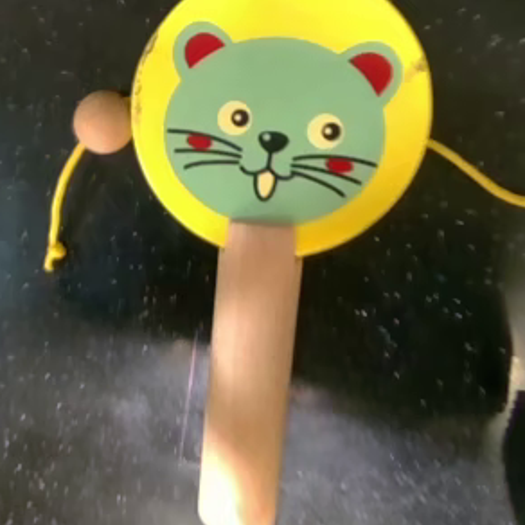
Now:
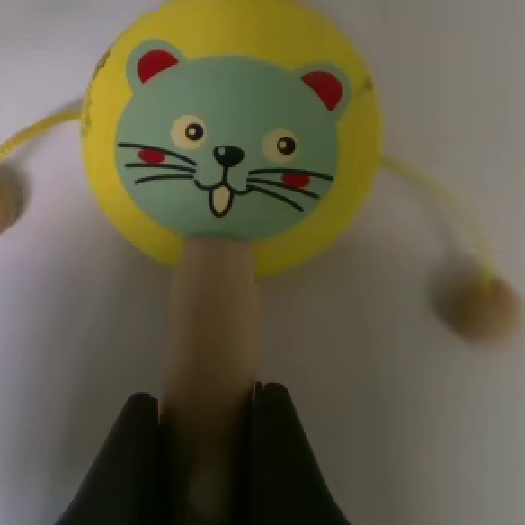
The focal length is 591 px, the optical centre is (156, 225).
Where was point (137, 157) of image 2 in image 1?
moved
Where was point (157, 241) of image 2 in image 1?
moved
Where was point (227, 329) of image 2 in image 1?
moved
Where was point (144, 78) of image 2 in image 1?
moved
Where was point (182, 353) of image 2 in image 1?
moved
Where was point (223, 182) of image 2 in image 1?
moved
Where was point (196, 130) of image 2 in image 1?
moved
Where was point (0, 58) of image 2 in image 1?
out of view
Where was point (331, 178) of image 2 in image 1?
moved
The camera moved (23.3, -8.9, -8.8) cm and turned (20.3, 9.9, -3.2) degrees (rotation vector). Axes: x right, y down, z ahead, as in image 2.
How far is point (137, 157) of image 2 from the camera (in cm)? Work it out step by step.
Match in image 1: it moved, so can't triangulate
Depth ~ 10.1 cm
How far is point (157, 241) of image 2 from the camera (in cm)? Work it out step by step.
Match in image 1: it moved, so can't triangulate
Depth ~ 10.0 cm
